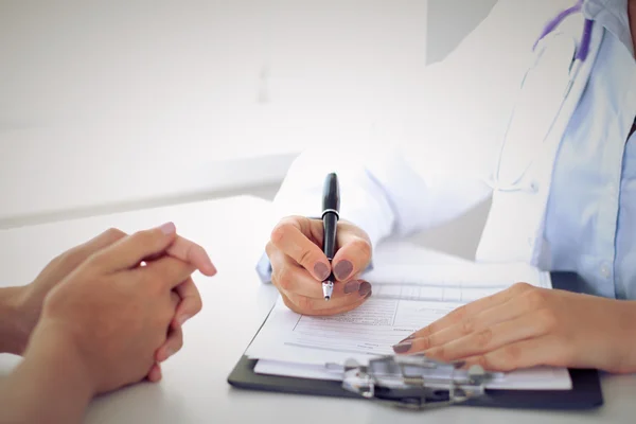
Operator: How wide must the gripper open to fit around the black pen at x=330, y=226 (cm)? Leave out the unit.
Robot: 1.2
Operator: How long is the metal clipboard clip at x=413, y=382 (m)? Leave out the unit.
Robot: 0.099
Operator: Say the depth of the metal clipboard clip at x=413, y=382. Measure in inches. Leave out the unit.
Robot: 18.6
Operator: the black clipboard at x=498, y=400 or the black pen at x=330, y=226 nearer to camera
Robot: black clipboard
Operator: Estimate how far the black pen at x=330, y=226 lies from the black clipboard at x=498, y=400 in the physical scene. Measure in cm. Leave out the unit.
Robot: 19.4
